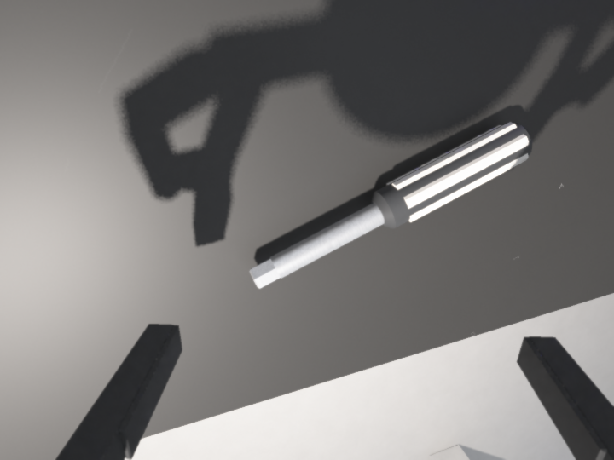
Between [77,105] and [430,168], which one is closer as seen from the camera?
[77,105]

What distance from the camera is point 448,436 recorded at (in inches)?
66.28

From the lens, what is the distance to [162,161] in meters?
0.145

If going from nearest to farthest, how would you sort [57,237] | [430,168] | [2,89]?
[2,89], [57,237], [430,168]

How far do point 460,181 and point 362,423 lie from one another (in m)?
1.498

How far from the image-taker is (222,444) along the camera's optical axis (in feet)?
4.242

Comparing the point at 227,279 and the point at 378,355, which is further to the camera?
the point at 378,355

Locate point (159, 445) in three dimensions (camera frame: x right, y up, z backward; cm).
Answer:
(-44.2, -64.9, -121.5)

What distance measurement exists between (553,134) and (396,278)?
103 millimetres

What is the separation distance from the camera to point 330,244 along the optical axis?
0.540ft

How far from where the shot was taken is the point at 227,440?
1294mm

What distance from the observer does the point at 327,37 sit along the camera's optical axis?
0.476ft

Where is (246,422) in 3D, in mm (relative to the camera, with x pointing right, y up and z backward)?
(-191, -612, -1287)

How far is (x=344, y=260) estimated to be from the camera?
188 mm

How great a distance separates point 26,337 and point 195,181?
3.53 inches

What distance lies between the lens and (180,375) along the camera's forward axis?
186mm

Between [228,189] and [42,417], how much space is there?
0.128 m
